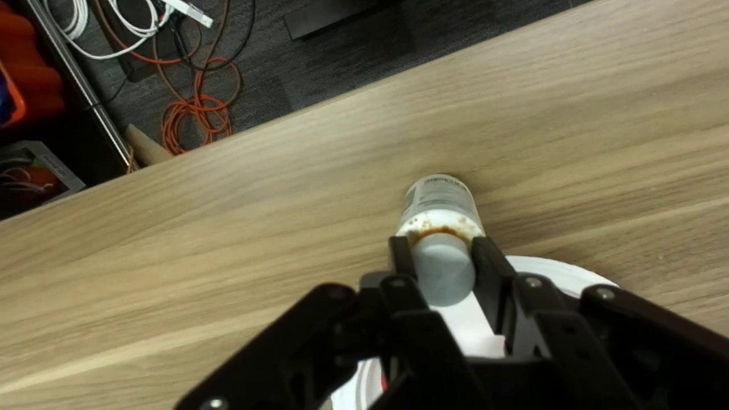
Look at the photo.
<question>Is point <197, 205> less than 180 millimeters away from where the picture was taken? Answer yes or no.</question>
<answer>no</answer>
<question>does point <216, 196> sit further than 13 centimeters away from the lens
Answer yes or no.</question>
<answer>yes</answer>
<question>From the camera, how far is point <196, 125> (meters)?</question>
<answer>1.365 meters</answer>
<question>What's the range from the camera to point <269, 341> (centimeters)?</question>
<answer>9.9 centimeters</answer>
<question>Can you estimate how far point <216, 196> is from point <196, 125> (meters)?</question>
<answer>1.208 meters</answer>
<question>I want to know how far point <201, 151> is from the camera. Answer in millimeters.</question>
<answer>270 millimeters</answer>
